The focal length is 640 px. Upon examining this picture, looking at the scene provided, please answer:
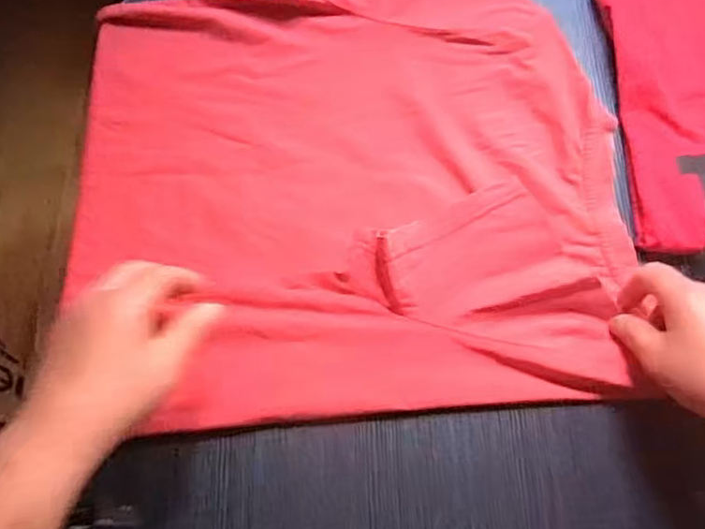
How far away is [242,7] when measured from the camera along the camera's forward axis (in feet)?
1.85

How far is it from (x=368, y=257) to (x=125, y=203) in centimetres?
19.9

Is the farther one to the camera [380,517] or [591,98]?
[591,98]

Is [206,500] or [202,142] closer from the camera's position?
[206,500]

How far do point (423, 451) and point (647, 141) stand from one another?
31.1 centimetres

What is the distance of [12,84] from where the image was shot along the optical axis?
0.88 meters

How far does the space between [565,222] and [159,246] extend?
1.050ft

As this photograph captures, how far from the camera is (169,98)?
541mm

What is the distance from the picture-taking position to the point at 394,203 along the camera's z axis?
1.701 feet

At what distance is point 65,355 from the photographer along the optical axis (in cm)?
37.1

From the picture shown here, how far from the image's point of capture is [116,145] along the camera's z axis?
52.3cm

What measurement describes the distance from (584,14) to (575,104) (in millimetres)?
105

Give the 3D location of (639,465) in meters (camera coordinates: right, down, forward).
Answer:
(0.202, 0.140, 0.471)

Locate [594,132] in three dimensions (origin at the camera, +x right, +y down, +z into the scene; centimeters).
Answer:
(20.6, -11.4, 54.2)

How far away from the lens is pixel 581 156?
1.757 ft

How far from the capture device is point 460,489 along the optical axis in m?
0.47

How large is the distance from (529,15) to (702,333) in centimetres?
31.7

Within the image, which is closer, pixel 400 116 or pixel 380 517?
pixel 380 517

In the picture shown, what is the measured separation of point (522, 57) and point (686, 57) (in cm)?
14.0

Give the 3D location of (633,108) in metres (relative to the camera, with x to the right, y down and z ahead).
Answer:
(0.240, -0.136, 0.544)

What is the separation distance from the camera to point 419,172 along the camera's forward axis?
0.53 metres
